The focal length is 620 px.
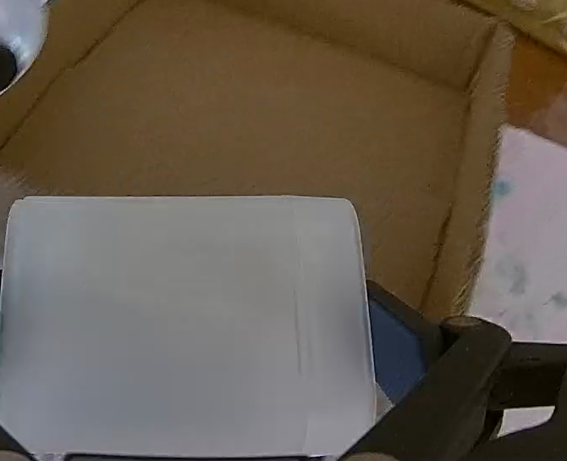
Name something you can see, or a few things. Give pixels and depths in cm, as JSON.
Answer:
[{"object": "cardboard box", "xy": [250, 67], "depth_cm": 39.7}, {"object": "frosted white container", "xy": [184, 322], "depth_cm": 12.0}]

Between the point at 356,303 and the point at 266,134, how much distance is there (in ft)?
0.825

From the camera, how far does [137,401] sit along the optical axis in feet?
0.375

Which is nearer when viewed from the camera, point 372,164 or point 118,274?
point 118,274

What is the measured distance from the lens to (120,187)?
324 mm

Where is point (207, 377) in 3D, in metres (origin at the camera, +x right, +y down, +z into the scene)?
(-0.014, 0.028, 0.118)

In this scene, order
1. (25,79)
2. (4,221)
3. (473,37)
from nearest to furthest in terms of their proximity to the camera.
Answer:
1. (4,221)
2. (25,79)
3. (473,37)

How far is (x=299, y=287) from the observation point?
0.126 m

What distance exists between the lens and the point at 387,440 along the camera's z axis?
68 millimetres

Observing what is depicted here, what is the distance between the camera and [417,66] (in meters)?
0.422

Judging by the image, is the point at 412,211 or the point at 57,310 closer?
the point at 57,310

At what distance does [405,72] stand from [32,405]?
14.65 inches

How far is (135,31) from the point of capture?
0.396 m

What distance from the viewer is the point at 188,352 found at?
0.119 m

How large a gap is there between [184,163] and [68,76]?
9.7 cm

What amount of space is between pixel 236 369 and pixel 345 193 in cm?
24.2

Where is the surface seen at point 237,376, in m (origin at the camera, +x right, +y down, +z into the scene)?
(-0.008, 0.028, 0.120)

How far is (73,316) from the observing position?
0.116 meters
